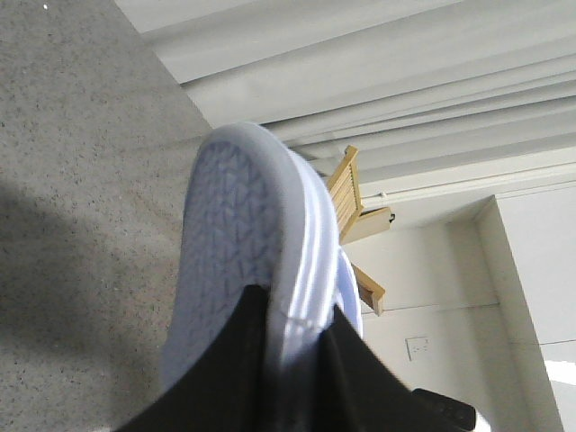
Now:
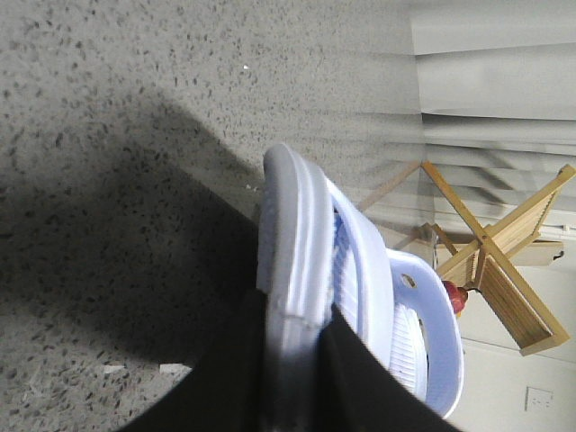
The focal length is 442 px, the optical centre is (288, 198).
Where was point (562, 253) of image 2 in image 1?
[393, 215]
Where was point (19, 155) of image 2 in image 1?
out of view
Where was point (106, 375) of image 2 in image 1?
out of view
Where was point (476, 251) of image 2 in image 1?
hidden
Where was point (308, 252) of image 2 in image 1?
moved
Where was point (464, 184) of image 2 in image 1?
hidden
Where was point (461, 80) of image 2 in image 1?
[232, 96]
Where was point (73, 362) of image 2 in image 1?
out of view
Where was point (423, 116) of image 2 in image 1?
hidden
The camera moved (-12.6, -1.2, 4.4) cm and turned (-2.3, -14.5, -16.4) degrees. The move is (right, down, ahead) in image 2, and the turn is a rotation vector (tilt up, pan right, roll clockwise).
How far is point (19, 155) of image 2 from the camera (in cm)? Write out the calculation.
Same point in image 1: out of view, so can't triangulate
Depth by eye ≈ 12.1 cm
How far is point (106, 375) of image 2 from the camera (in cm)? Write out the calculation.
Same point in image 1: out of view, so can't triangulate
Depth by eye ≈ 16.0 cm
